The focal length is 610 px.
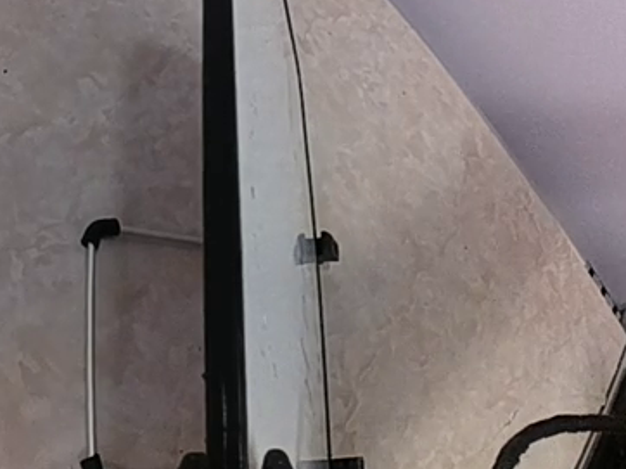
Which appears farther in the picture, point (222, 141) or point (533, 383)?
point (533, 383)

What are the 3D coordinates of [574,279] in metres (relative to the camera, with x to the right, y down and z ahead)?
(0.289, 0.054, 0.634)

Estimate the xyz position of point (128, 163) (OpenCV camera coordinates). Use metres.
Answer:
(-0.119, -0.045, 0.382)

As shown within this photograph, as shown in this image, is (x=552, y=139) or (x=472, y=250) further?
(x=552, y=139)

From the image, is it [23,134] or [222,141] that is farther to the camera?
[23,134]

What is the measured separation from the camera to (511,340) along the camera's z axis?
0.527m

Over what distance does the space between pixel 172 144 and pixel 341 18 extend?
0.877 feet

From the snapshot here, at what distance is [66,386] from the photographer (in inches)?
12.00

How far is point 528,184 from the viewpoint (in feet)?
2.143

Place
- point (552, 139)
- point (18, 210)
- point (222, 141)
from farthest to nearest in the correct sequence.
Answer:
point (552, 139), point (18, 210), point (222, 141)

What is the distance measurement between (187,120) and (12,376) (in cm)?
21.9

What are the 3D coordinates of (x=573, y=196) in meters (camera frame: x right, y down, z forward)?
(0.319, -0.040, 0.703)

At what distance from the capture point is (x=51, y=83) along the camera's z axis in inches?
14.58

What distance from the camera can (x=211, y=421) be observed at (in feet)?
0.270

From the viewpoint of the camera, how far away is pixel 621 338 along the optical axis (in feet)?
2.126

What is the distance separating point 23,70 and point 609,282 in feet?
2.303

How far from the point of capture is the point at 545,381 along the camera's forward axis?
1.757ft

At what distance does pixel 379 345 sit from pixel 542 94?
1.302 ft

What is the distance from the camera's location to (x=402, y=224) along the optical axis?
50.5 cm

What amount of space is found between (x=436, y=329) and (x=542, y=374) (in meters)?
0.139

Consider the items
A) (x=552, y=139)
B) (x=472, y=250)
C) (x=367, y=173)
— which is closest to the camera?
(x=367, y=173)

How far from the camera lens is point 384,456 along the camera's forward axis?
403 millimetres

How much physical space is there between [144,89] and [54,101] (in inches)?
2.72
